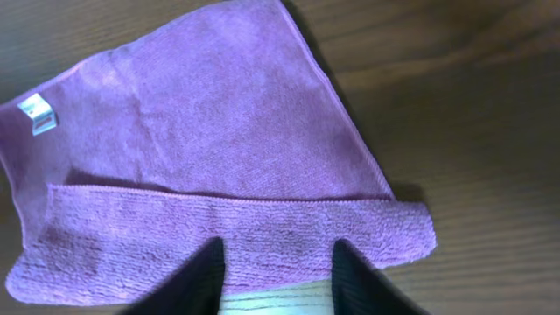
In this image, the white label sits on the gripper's left.
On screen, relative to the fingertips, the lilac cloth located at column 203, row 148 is higher.
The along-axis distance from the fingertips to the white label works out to 7 in.
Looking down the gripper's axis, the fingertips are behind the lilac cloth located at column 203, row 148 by 5 in.
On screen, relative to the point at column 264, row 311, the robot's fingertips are higher.
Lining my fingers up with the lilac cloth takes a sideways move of 2 in left.
